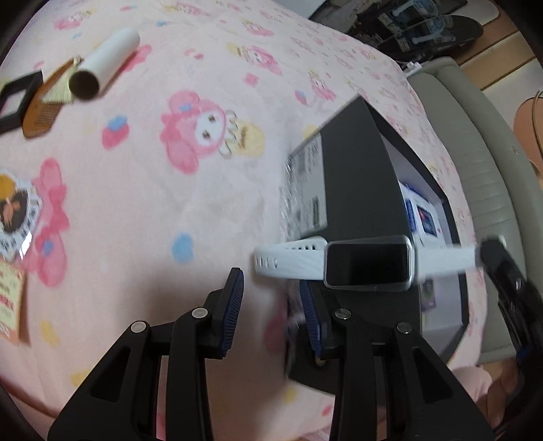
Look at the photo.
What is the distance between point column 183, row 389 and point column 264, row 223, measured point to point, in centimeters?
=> Roughly 13.0 centimeters.
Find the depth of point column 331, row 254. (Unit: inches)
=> That's 4.1 inches.
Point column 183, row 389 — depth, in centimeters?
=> Around 4.0 centimeters.
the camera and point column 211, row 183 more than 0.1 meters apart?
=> yes
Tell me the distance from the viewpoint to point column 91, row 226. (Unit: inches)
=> Point column 91, row 226 sits about 3.8 inches away.
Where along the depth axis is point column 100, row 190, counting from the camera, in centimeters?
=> 10.4 centimeters or so.
